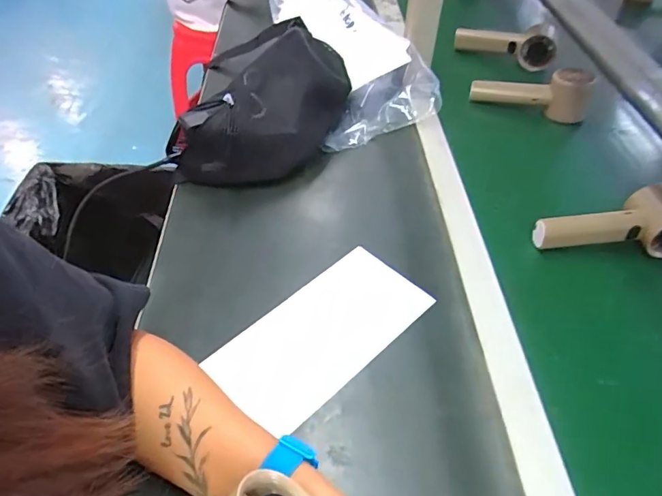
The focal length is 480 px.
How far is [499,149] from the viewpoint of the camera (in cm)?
72.3

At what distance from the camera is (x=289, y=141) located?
56.1 centimetres

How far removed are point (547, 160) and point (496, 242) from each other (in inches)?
5.49

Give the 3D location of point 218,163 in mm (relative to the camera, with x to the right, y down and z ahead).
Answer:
(-131, -98, 561)

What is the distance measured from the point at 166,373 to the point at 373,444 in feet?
0.529

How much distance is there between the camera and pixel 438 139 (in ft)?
1.997

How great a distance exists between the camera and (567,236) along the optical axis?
48.7cm

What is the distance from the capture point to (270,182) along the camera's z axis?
57.2 cm

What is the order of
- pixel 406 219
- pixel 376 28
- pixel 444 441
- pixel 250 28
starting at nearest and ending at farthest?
pixel 444 441
pixel 406 219
pixel 376 28
pixel 250 28

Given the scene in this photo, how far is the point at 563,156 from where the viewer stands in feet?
2.261

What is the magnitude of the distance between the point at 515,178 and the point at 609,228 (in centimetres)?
25.3

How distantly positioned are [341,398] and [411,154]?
0.333m

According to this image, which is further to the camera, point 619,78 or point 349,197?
point 619,78

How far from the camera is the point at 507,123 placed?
27.85 inches

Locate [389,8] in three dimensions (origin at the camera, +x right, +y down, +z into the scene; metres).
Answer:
(0.110, -0.454, 0.916)

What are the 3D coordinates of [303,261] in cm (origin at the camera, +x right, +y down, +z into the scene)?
(-2.8, 1.4, 49.5)

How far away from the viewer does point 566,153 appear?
68.6cm

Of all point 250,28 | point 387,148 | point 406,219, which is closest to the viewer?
point 406,219

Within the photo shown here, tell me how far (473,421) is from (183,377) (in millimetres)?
217

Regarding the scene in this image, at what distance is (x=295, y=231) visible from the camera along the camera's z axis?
53.3cm

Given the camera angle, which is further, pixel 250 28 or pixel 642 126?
pixel 250 28

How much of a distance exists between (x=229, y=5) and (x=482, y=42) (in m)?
0.517

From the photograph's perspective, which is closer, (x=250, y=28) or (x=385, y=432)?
(x=385, y=432)
